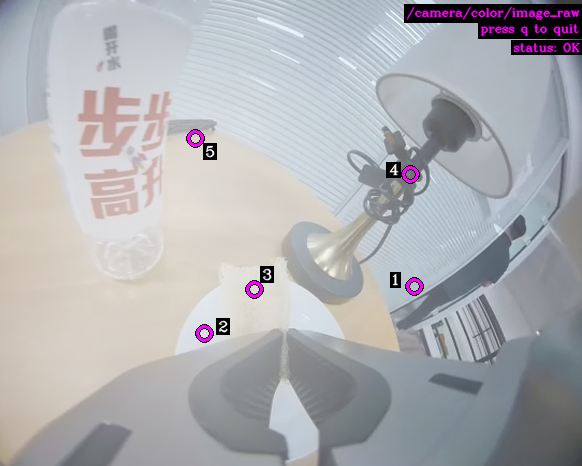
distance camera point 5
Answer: Somewhere near 349 mm.
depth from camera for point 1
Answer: I'd say 1035 mm.
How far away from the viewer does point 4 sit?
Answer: It's roughly 144 mm from the lens.
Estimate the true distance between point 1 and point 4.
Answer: About 1295 mm apart.
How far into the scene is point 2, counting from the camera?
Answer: That's 96 mm.
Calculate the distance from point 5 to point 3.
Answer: Straight line: 423 mm.
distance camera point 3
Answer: 123 mm.
